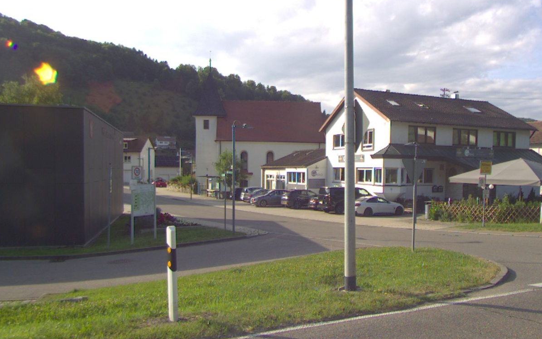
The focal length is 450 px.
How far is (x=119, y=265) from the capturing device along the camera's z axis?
537 inches

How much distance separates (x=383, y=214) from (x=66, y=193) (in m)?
19.8

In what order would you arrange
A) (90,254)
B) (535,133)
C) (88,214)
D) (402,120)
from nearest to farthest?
(90,254) < (88,214) < (402,120) < (535,133)

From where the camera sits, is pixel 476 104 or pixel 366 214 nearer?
pixel 366 214

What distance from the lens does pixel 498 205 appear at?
24.6 metres

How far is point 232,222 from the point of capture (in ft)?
77.8

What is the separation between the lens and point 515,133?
1608 inches

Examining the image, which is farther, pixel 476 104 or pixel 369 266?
pixel 476 104

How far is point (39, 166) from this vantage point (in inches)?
737

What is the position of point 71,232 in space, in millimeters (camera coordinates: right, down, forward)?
(-8439, 2571, 18983)

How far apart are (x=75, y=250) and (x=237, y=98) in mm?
57473

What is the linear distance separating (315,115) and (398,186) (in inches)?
1473

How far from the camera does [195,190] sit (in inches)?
2378

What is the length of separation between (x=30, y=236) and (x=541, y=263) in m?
18.4

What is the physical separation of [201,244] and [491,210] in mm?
17082

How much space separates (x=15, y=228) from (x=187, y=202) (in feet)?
79.3

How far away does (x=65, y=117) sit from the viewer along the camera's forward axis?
18936mm

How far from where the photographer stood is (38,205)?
18.7 m

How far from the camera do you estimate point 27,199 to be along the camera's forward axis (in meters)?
18.7

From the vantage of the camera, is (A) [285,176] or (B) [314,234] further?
(A) [285,176]

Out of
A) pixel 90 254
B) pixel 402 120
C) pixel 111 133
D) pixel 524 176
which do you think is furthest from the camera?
pixel 402 120

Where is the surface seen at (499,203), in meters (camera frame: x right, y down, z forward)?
(12.81, 1.85, 24.70)

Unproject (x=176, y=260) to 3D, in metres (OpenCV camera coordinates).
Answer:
(-2.95, 2.74, 13.93)
